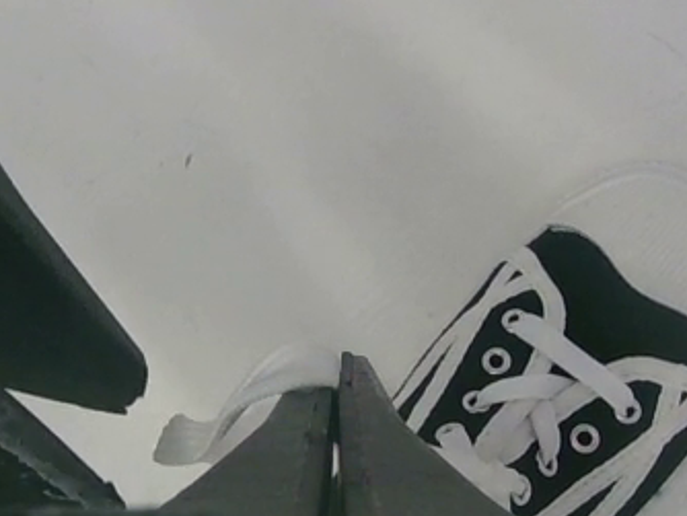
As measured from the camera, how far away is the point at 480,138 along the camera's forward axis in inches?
12.92

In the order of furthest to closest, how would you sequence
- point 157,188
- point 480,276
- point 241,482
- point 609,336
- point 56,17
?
point 56,17 > point 157,188 > point 480,276 > point 609,336 > point 241,482

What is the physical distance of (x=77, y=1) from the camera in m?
0.418

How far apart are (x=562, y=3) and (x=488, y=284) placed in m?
0.140

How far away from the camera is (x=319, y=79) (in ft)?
1.180

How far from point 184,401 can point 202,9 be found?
0.190 meters

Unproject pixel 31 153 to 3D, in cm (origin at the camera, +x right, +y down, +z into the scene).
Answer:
(-15.4, -5.2, 39.6)

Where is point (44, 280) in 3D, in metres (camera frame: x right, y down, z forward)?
(-0.052, 0.004, 0.138)

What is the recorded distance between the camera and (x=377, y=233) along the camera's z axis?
1.080 ft

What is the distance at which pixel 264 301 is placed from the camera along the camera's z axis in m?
0.335

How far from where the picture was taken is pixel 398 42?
1.160ft

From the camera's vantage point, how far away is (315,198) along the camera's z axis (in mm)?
342

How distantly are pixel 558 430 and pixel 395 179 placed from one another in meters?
0.134

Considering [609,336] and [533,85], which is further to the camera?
[533,85]

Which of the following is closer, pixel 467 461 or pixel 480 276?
pixel 467 461

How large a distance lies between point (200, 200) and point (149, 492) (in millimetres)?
127

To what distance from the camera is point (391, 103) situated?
345 millimetres
